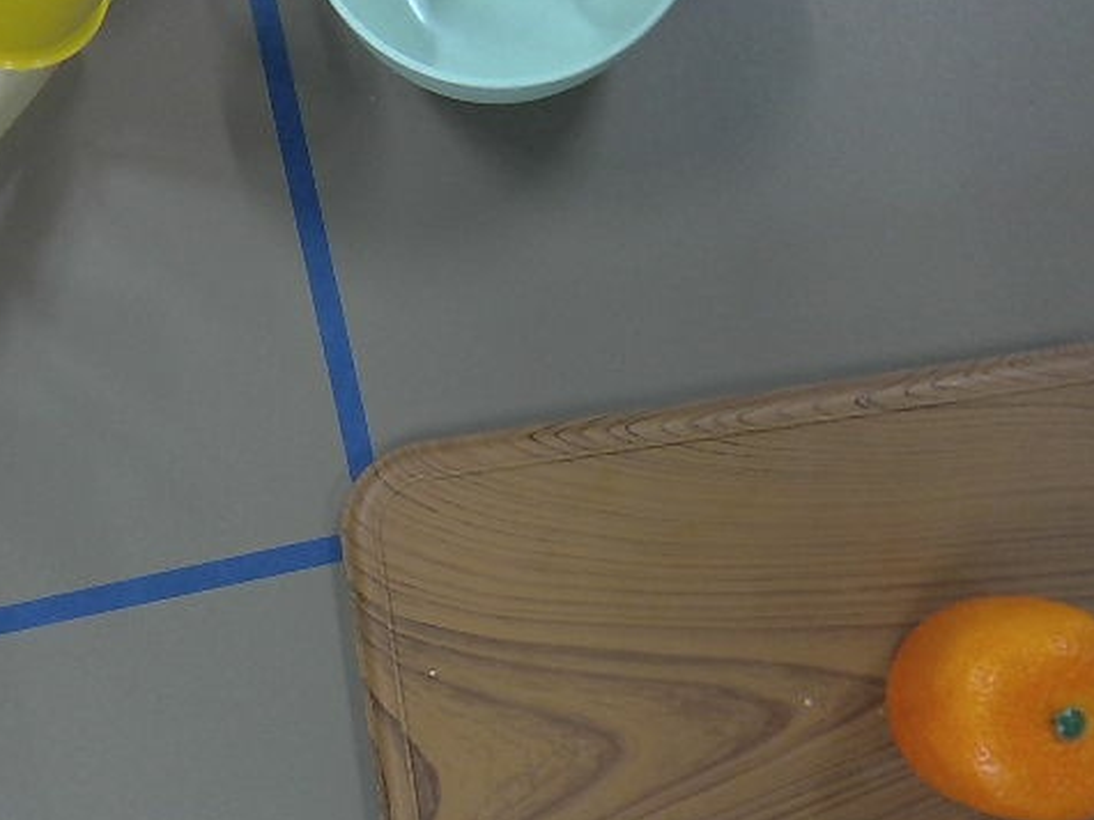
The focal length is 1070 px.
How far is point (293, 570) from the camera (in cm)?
38.8
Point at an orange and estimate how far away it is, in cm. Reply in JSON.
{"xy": [1014, 692], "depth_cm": 32.0}
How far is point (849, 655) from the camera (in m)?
0.37
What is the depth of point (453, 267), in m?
0.40
